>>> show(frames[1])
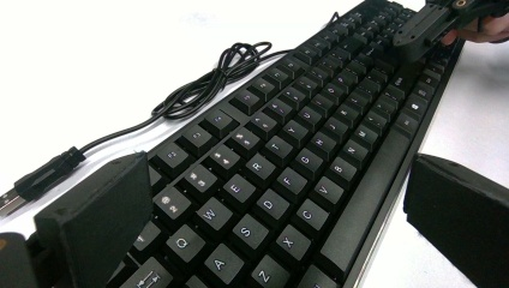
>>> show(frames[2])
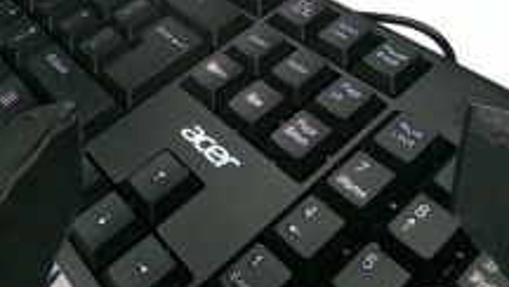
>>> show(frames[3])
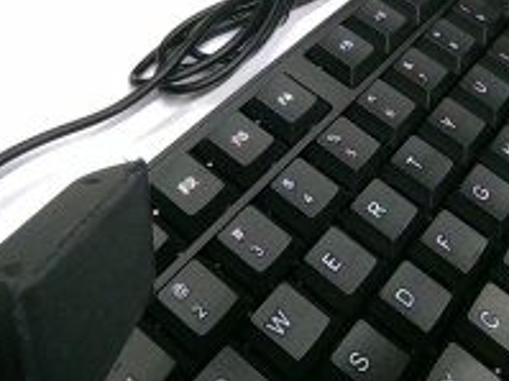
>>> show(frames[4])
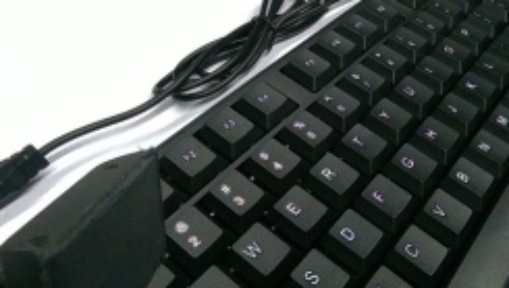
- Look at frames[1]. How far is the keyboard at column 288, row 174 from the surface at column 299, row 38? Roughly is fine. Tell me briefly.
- I get 19 cm.
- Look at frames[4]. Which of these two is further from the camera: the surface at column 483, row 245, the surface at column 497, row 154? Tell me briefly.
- The surface at column 497, row 154 sits farther back.
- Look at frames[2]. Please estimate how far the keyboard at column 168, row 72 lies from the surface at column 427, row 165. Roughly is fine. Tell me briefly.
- About 9 cm apart.
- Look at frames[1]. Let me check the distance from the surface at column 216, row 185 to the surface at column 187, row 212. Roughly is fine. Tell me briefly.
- Best guess: 2 cm.
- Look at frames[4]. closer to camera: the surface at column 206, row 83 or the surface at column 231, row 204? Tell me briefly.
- That would be the surface at column 231, row 204.
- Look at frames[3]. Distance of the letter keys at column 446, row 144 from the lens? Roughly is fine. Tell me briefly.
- That's 16 cm.
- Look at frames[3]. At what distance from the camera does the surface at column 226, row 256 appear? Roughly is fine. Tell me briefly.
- It's about 14 cm away.
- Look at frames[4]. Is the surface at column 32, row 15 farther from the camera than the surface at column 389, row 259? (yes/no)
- yes
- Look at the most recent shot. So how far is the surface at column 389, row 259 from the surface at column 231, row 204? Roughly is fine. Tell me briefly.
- About 5 cm.
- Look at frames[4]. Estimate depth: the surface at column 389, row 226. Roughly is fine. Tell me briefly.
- Around 15 cm.
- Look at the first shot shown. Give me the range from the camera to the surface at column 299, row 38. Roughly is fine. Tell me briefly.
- About 29 cm.
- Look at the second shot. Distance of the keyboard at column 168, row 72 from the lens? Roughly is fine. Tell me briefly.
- Somewhere near 17 cm.
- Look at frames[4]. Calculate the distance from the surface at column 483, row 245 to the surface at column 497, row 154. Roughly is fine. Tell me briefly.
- Somewhere around 4 cm.
